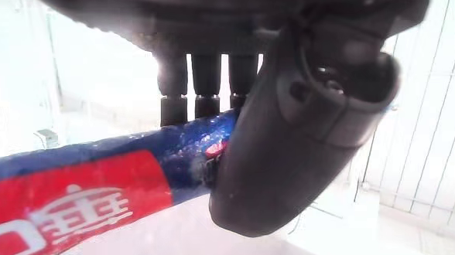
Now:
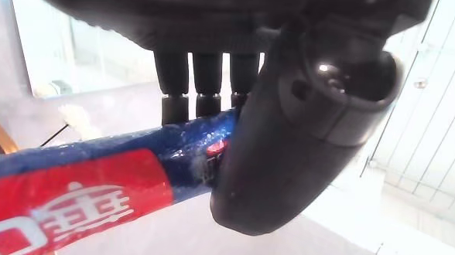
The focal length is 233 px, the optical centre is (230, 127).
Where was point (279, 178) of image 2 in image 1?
on the gripper
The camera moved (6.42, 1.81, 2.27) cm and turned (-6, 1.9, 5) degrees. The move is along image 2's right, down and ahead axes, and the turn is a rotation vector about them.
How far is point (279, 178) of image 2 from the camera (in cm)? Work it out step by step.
In image 1: it moves with the camera, so can't triangulate
Depth: about 8.2 cm
